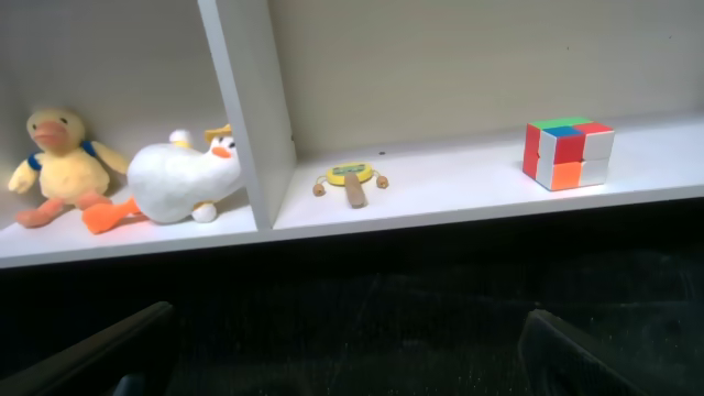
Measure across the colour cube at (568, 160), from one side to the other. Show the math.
Physical span: about 6.9 cm
Edge pixels: (568, 119), (568, 188)
Span in the image = 188 - 119 = 69 px
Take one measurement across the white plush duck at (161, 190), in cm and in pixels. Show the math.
Physical span: about 7.3 cm
Edge pixels: (157, 144), (165, 222)
Span in the image = sqrt((165 - 157)^2 + (222 - 144)^2) = 78 px
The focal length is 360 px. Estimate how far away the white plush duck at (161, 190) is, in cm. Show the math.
Depth = focal length * physical span / span in the image = 360 * 7.3 / 78 = 33.7 cm
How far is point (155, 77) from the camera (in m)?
0.420
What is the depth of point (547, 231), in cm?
41.5
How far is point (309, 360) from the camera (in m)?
0.305
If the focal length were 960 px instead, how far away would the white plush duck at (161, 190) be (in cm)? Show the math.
Depth = focal length * physical span / span in the image = 960 * 7.3 / 78 = 89.8 cm
